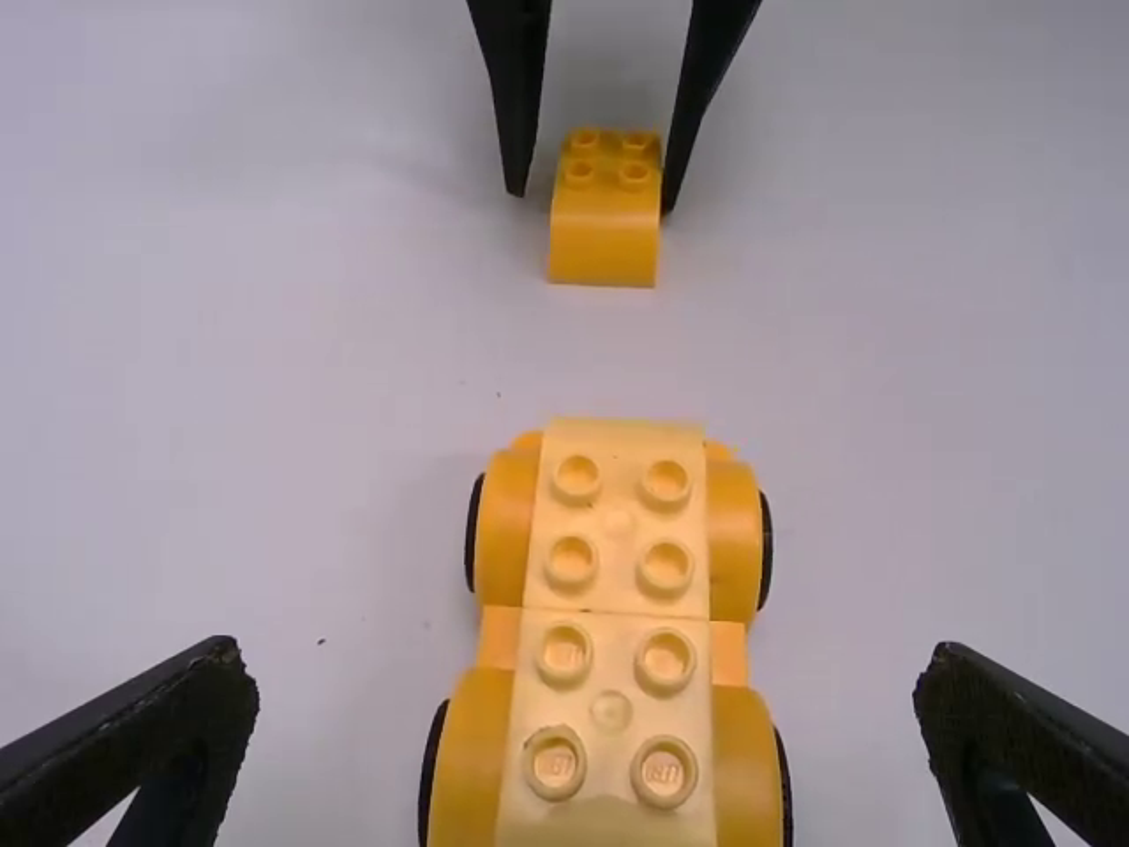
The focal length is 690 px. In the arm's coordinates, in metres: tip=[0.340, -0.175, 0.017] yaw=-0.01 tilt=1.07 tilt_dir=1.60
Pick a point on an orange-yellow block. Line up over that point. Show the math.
Orange-yellow block: pixel (609, 175)
Spot straight below the gripper: (589, 705)
Error right in the picture ≈ 0.007 m
Error up in the picture ≈ 0.153 m
Picture right, in the arm's axes = (cos(yaw), sin(yaw)) = (cos(-0.01), sin(-0.01)) = (1.000, -0.010)
Picture up, in the arm's axes = (-sin(yaw), cos(yaw)) = (0.010, 1.000)
Move = error right × picture right + error up × picture up = 0.007 × (1.000, -0.010) + 0.153 × (0.010, 1.000) = (0.009, 0.153) m
New position = tip + move = (0.340, -0.175) + (0.009, 0.153) = (0.349, -0.022) m
Length of the move = √(0.009² + 0.153²) = 0.153 m
Lined up before moving (within 0.02 m)? 0.153 ≥ 0.02, so no
